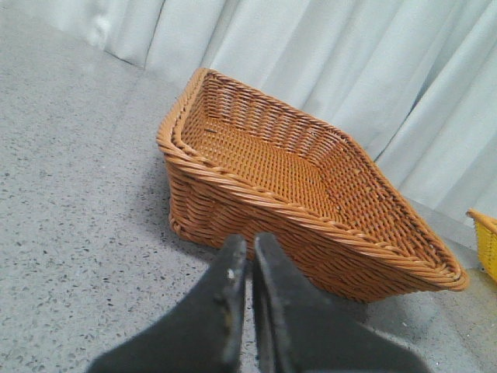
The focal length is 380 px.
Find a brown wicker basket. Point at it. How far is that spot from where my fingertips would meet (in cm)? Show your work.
Where the fingertips would meet: at (247, 279), depth ≈ 11.6 cm
Brown wicker basket: at (303, 187), depth ≈ 45.0 cm
Ahead = object depth - fingertip depth = 45.0 - 11.6 = 33.4 cm
Right of the fingertips ≈ 6.4 cm
Down from the fingertips ≈ -1.3 cm
Distance = √(ahead² + right² + down²) = √(33.4² + 6.4² + (-1.3)²) = 34.0 cm
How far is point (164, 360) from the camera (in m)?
0.051
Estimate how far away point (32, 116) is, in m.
0.322
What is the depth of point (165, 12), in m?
0.568
